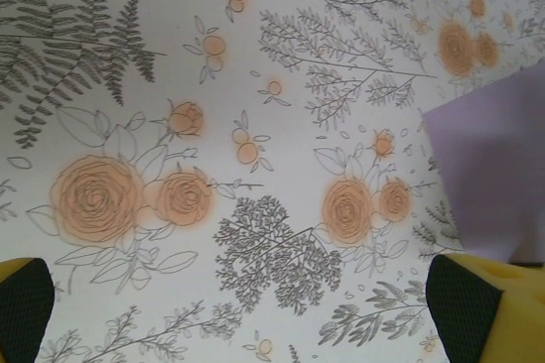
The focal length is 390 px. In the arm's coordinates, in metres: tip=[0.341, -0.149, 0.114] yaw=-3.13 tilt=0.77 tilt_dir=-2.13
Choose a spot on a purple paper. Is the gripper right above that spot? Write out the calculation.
Purple paper: at (486, 162)
Going straight down, the gripper lands at: (139, 240)
Offset right in the image: about 0.242 m
Offset up in the image: about 0.041 m
Image right, in the arm's axes = (cos(yaw), sin(yaw)) = (cos(-3.13), sin(-3.13)) = (-1.000, -0.012)
Image up, in the arm's axes = (-sin(yaw), cos(yaw)) = (0.012, -1.000)
Move = offset right * image right + offset up * image up = 0.242 * (-1.000, -0.012) + 0.041 * (0.012, -1.000) = (-0.242, -0.044) m
New position = tip + move = (0.341, -0.149) + (-0.242, -0.044) = (0.099, -0.193) m
Length of the move = sqrt((-0.242)^2 + (-0.044)^2) = 0.246 m
Lined up (within 0.02 m)? 0.246 >= 0.02, so no
